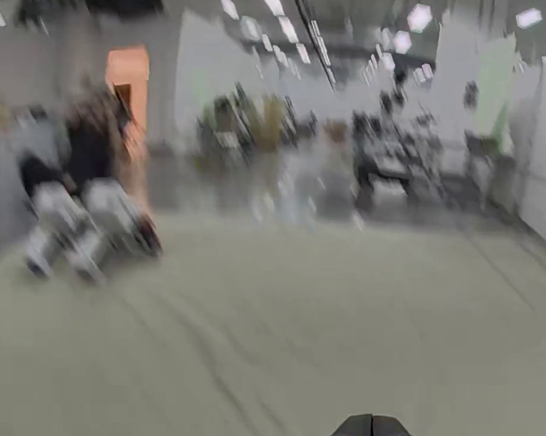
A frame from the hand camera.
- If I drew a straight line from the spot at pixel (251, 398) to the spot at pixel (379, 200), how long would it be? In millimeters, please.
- Roughly 3237 millimeters.
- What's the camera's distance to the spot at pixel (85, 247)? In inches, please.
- The depth is 26.9 inches.
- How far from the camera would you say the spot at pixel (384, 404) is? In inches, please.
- It's roughly 13.0 inches from the lens.
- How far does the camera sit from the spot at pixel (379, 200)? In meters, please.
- I'd say 3.363 meters.
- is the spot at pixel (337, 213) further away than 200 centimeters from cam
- yes
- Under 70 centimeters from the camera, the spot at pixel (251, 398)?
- yes
